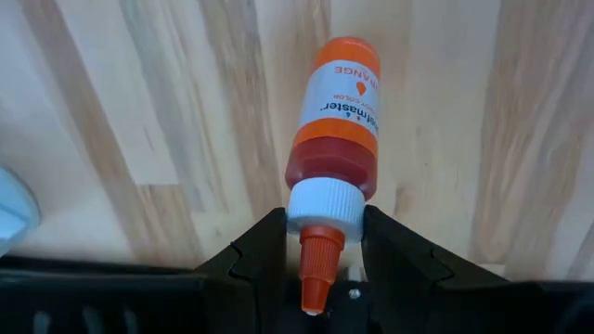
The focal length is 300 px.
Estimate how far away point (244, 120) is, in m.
0.212
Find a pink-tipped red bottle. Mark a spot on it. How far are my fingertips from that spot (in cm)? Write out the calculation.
Where the fingertips would meet: pixel (326, 222), depth ≈ 11.0 cm
Pink-tipped red bottle: pixel (330, 174), depth ≈ 10.0 cm
Ahead = object depth − fingertip depth = 10.0 − 11.0 = -1.0 cm
Right of the fingertips ≈ 0.0 cm
Down from the fingertips ≈ -1.8 cm
Distance = √(ahead² + right² + down²) = √((-1.0)² + 0.0² + (-1.8)²) = 2.1 cm
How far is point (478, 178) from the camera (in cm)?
20.7
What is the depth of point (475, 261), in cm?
24.7
